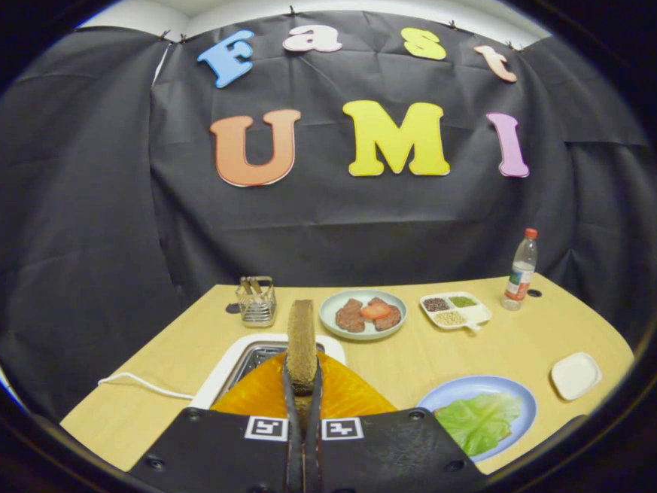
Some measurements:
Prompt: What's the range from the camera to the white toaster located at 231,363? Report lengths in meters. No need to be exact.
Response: 0.17

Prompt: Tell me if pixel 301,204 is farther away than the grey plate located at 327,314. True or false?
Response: True.

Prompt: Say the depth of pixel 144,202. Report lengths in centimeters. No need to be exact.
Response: 62

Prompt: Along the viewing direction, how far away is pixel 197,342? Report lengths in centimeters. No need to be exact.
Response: 41

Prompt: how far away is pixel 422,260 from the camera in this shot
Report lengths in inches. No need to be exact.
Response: 32

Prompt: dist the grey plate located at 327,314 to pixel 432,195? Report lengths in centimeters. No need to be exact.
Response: 57

